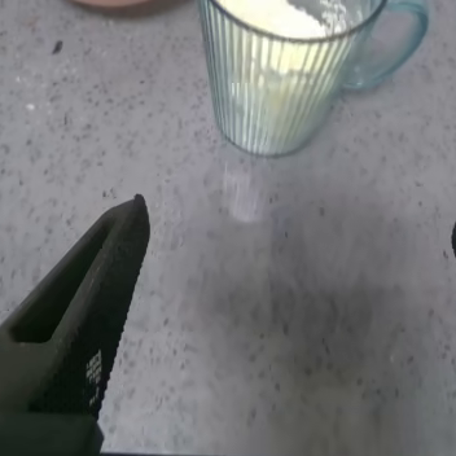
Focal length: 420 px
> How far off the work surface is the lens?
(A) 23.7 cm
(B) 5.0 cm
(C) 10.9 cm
(A)
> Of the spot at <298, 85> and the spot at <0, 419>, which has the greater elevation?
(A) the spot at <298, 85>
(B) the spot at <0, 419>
(B)
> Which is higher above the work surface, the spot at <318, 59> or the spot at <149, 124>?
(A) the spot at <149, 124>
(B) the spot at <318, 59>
(B)
